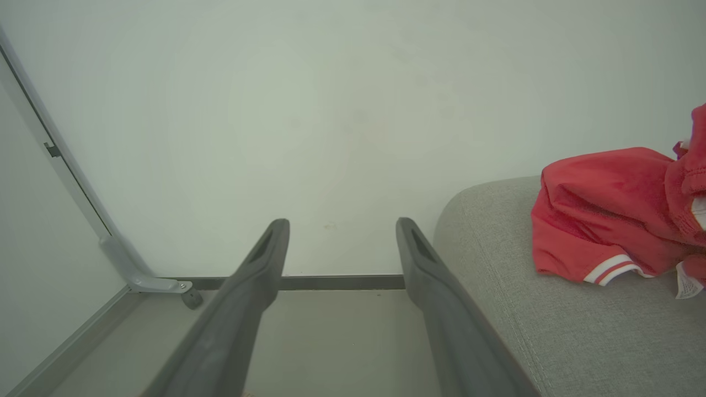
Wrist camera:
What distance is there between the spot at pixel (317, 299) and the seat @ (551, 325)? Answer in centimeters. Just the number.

60.2

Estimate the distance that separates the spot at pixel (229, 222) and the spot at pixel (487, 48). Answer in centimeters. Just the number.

66.0

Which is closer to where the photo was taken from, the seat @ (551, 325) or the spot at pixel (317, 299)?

seat @ (551, 325)

